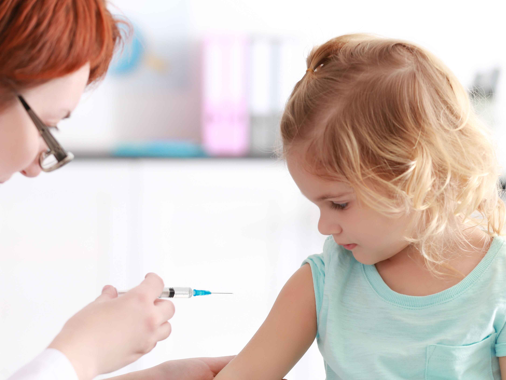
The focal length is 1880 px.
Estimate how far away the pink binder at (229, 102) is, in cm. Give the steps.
Endpoints: (226, 34), (226, 155)
True size ≈ 20.2 cm
Size in the image = 155 - 34 = 121 px
Depth = focal length * true size / size in the image = 1880 * 20.2 / 121 = 313.9 cm
